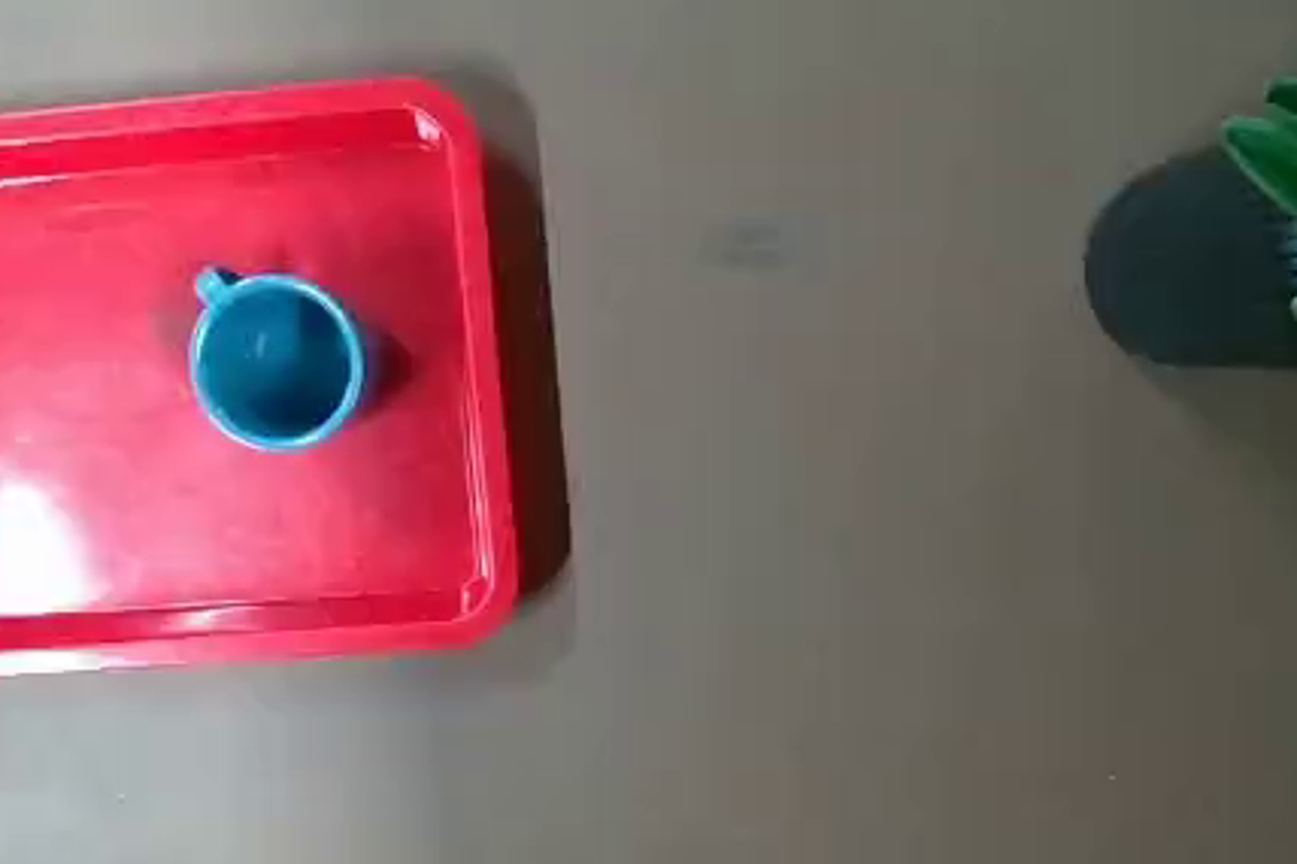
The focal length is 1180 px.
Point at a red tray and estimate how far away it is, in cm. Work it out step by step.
Location: (50, 510)
Edges: (125, 104), (176, 662)
Size in the image = √((176 − 125)² + (662 − 104)²) = 560 px
Physical size ≈ 26.3 cm
Depth = focal length × physical size ÷ size in the image = 1180 × 26.3 ÷ 560 = 55.4 cm
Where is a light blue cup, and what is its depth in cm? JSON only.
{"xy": [274, 347], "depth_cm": 56.1}
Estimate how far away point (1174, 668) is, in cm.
58.4
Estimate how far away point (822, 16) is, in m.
0.54
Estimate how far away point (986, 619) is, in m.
0.58
